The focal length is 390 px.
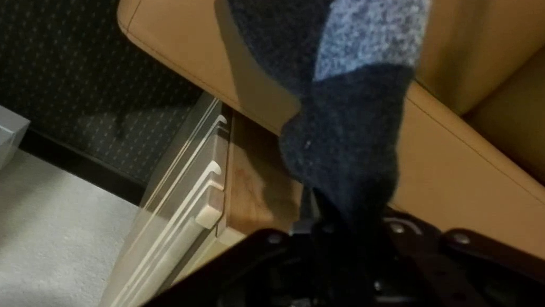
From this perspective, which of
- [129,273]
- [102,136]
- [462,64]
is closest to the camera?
[129,273]

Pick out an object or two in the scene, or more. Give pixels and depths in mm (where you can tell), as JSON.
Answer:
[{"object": "sock", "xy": [351, 118]}, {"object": "armrest", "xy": [467, 186], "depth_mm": 416}]

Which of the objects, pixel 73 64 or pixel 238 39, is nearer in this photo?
pixel 238 39

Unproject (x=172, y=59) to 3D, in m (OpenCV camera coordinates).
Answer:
(-0.080, -0.075, 0.313)

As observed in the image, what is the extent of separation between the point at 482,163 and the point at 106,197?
931 mm

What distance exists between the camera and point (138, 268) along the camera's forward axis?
1.718 ft

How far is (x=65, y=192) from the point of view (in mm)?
969

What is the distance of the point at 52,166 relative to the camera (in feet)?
3.307

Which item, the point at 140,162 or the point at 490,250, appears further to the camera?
the point at 140,162

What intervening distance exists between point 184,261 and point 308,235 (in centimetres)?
30.9

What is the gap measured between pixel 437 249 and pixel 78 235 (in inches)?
36.87

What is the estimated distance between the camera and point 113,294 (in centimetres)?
58.8

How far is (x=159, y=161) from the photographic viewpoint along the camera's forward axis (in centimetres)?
115.6

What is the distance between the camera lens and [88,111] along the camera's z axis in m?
1.071

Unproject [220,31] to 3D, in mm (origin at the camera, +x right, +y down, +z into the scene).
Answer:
(-41, -95, 308)

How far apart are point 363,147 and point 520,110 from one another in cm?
61.7

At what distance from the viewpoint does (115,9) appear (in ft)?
3.169

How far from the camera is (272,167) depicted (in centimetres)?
52.0
